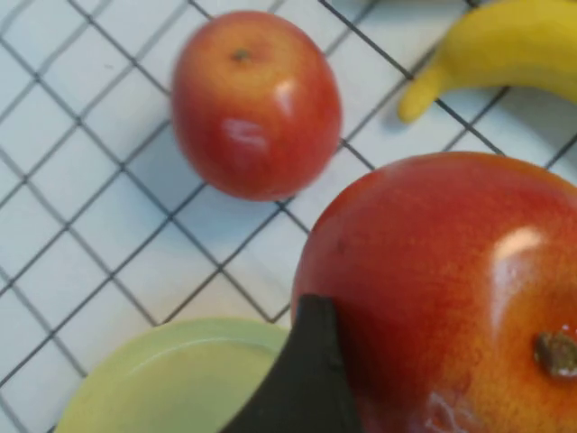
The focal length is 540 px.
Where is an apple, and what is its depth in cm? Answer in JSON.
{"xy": [257, 113], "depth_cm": 21.2}
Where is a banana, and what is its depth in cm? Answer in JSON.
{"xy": [509, 42], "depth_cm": 22.8}
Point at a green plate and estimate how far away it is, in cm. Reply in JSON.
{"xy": [183, 378], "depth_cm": 28.4}
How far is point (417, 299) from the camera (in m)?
0.088
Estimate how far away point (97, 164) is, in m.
0.313
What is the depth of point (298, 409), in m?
0.070
